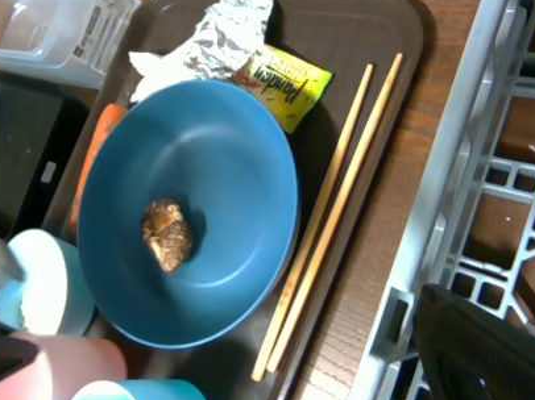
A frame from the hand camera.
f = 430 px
Starting from the centre of the picture, which direction leads toward the pink cup, right or left? Answer: Left.
If you spun the picture half a turn, which of the pink cup or the carrot would sit lower in the frame? Answer: The carrot.
